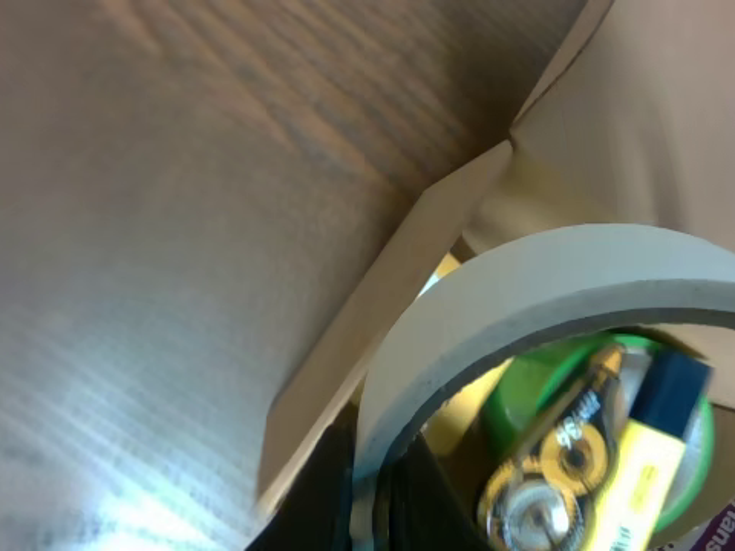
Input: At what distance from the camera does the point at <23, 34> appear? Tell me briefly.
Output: About 21.6 centimeters from the camera.
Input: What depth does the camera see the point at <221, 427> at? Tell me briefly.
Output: Looks like 23.4 centimeters.
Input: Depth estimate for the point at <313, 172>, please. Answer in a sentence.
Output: The point at <313, 172> sits about 23.8 centimeters away.
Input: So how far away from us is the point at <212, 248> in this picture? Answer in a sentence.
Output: It's 23.1 centimeters away.
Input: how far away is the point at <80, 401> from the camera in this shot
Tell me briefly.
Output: 22.4 centimeters, roughly.
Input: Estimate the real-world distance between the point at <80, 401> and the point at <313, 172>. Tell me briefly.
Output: Looks like 15.0 centimeters.
